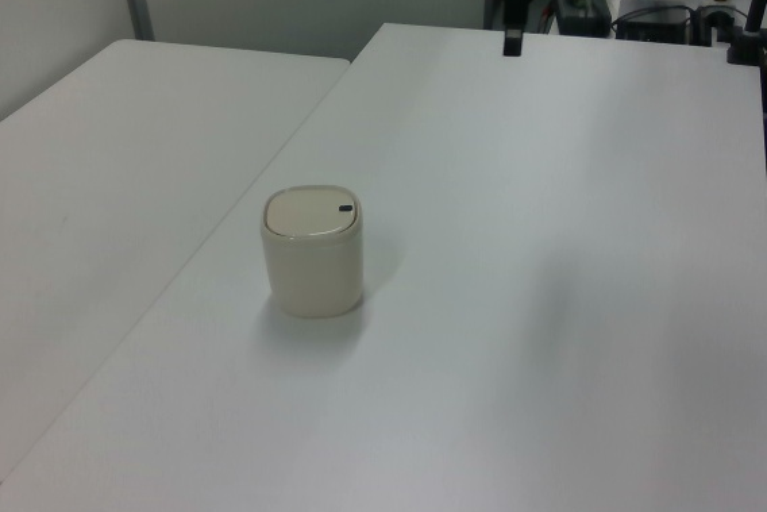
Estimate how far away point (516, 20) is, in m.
0.929
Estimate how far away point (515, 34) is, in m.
0.958
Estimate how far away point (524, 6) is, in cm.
91.9
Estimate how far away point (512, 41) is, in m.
0.961
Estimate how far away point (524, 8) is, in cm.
92.1
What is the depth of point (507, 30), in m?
0.962
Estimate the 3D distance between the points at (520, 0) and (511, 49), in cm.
6.5
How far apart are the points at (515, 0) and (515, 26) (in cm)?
3.5
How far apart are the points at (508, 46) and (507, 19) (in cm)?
4.3
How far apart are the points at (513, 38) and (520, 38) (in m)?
0.011
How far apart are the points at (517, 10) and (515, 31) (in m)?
0.100
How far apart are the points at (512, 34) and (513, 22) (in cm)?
2.9
